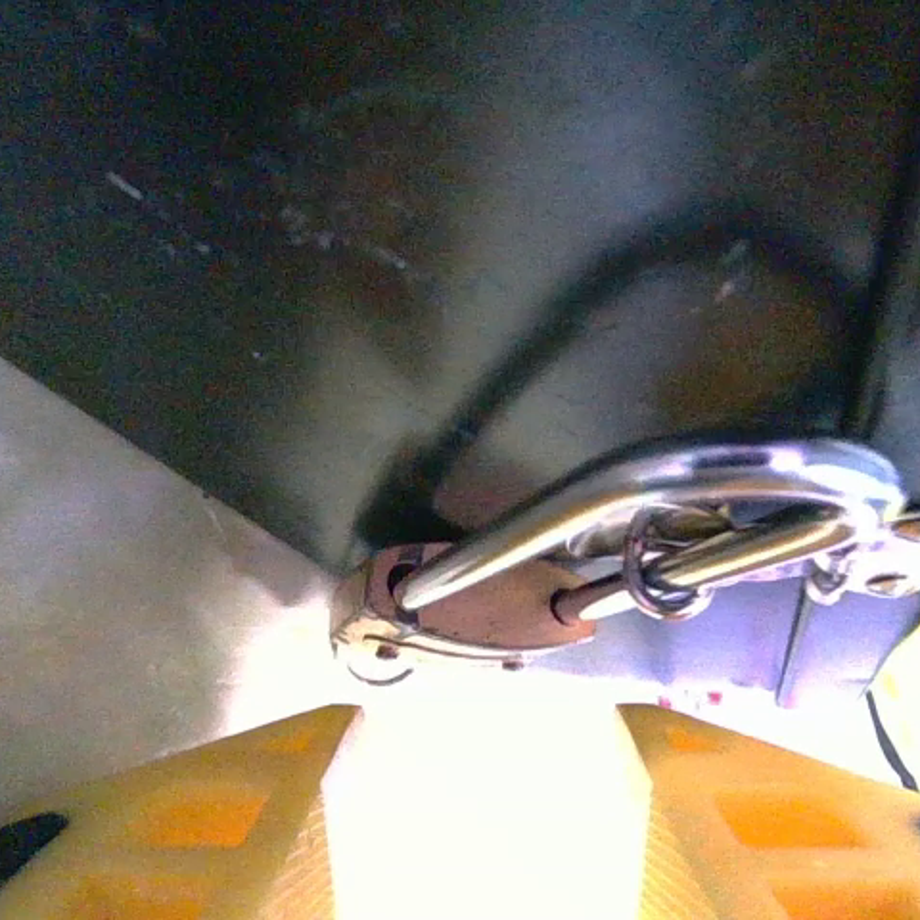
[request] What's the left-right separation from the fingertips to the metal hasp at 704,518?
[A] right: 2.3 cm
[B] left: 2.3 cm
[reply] A
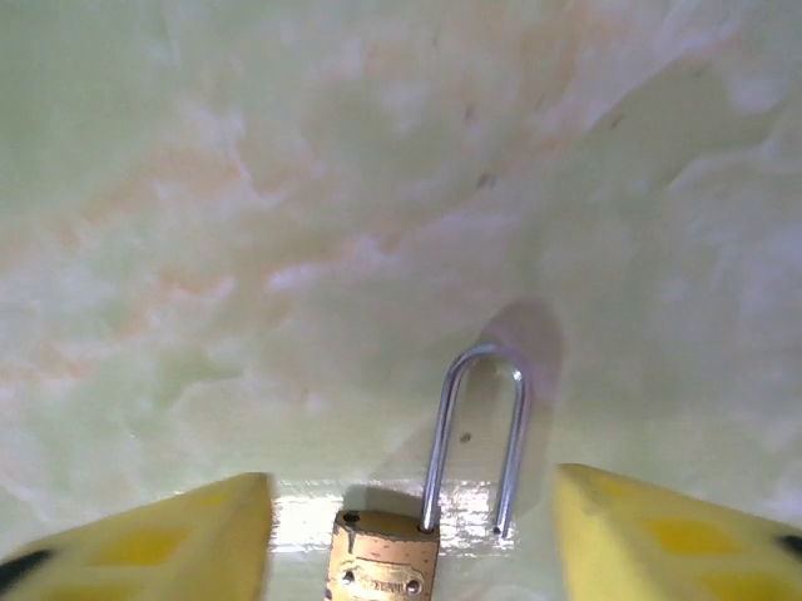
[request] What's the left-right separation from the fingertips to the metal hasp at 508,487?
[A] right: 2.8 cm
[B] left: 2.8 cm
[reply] A
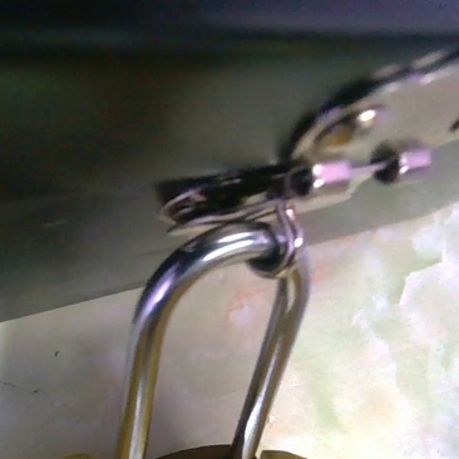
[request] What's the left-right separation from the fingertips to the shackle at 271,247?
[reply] Right: 1.1 cm.
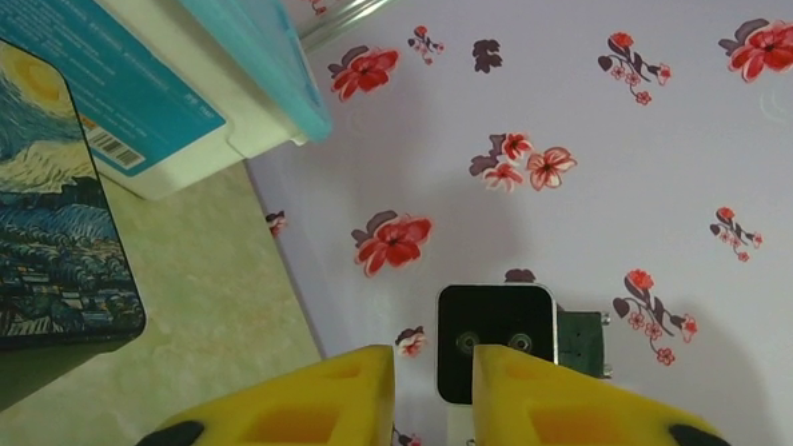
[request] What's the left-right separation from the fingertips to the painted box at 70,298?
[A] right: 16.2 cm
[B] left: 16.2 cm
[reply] B
